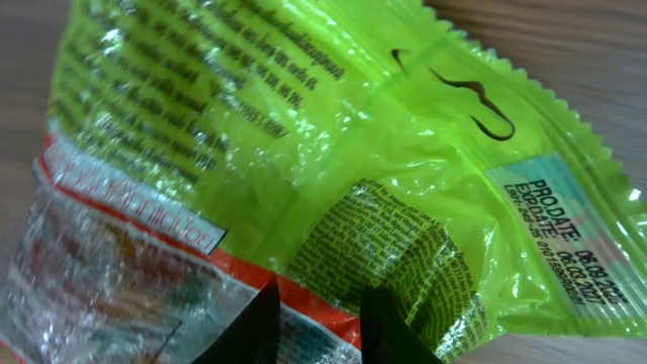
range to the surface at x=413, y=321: 8.6 cm
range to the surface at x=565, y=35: 6.6 cm
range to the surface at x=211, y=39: 7.8 cm
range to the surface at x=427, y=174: 8.2 cm
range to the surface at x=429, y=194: 8.4 cm
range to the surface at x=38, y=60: 9.2 cm
